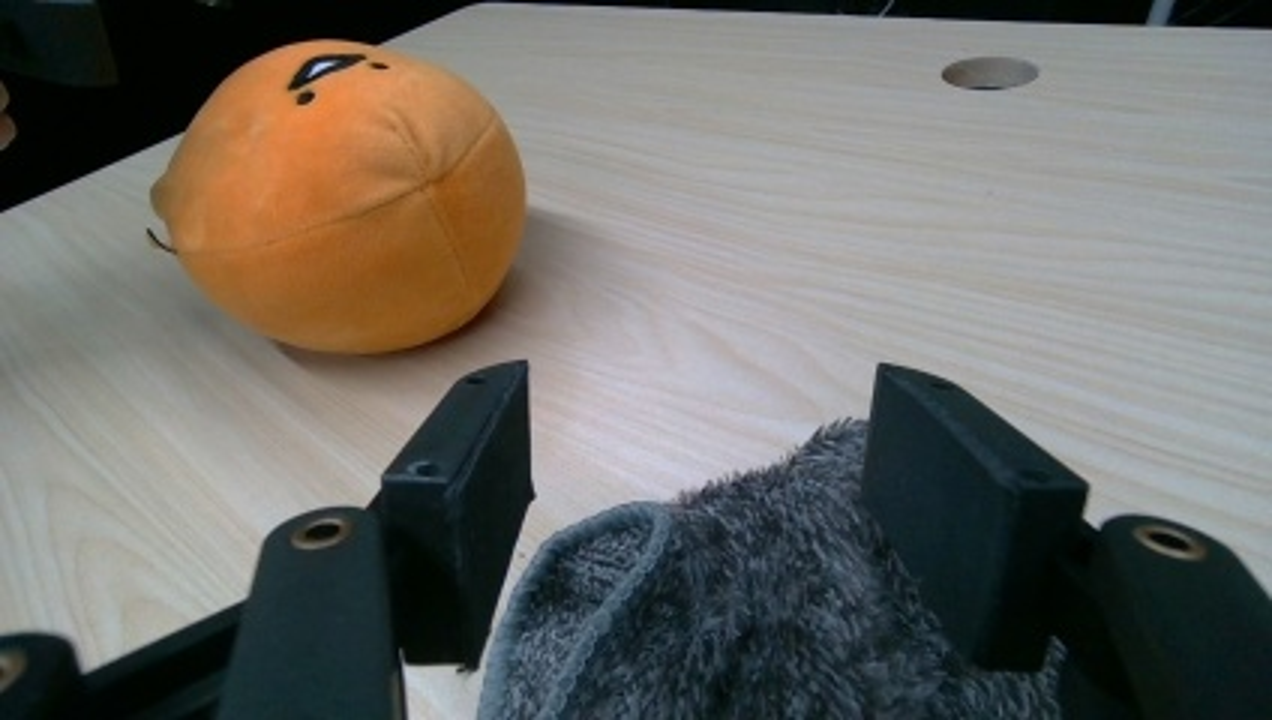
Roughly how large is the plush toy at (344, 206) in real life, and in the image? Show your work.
Real span ≈ 11.1 cm
Edges: (267, 334), (431, 65)
Span in pixels = √((431 - 267)² + (334 - 65)²) = 315 px
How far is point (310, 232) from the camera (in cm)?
20.7
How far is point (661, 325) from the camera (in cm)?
25.1
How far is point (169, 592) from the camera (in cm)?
19.7
